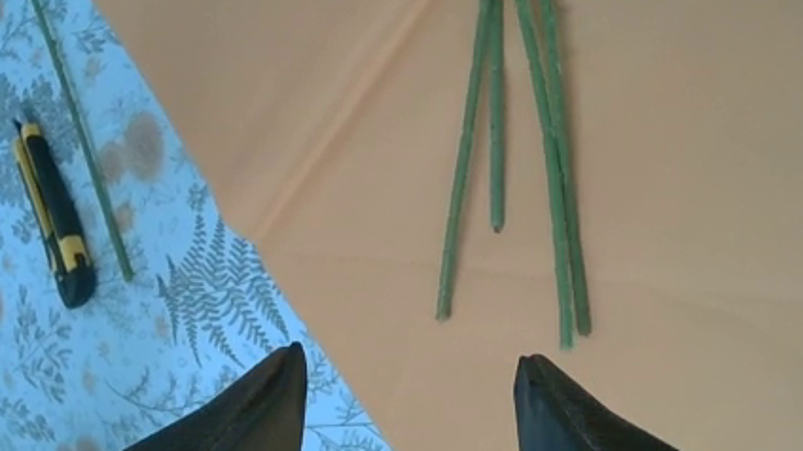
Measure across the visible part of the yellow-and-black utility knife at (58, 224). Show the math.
Actual size ~ 14.4 cm
Endpoints: (26, 124), (83, 301)
Size in the image = sqrt((83 - 26)**2 + (301 - 124)**2) = 186 px
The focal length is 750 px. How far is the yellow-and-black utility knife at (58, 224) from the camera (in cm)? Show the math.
Depth = focal length * actual size / size in the image = 750 * 14.4 / 186 = 58.1 cm
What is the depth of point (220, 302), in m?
0.466
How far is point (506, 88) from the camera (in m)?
0.326
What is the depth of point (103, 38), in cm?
50.2
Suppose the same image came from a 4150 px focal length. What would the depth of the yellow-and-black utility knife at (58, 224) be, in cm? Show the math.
Depth = focal length * actual size / size in the image = 4150 * 14.4 / 186 = 321.3 cm
